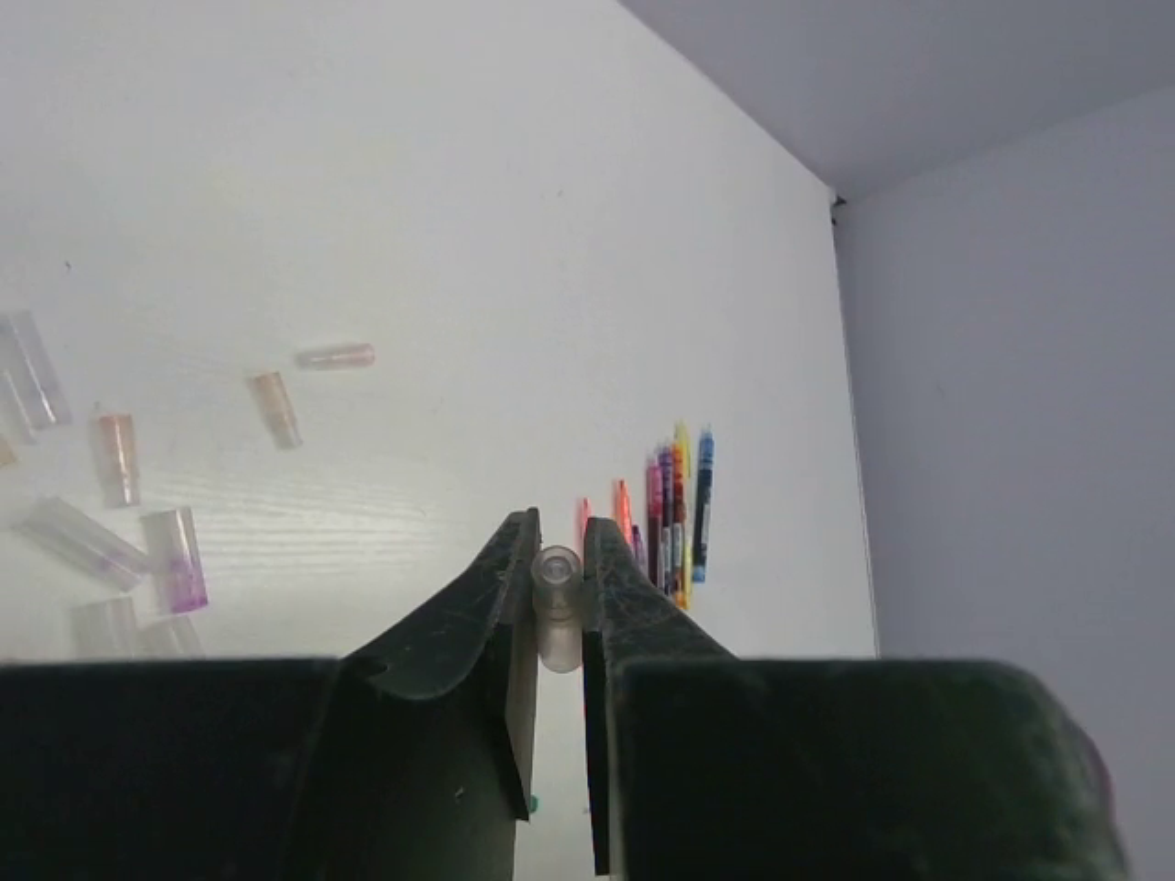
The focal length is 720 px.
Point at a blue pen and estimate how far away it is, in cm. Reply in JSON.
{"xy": [707, 435], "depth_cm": 55.6}
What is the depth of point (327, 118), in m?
0.347
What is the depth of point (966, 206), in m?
0.788
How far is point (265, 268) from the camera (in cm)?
31.2
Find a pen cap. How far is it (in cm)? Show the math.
Pixel: (26, 362)
Edges: (5, 314), (51, 424)
Size in the image = sqrt((51 - 5)^2 + (424 - 314)^2) = 119 px
Real size: about 3.9 cm
Depth = focal length * real size / size in the image = 720 * 3.9 / 119 = 23.6 cm
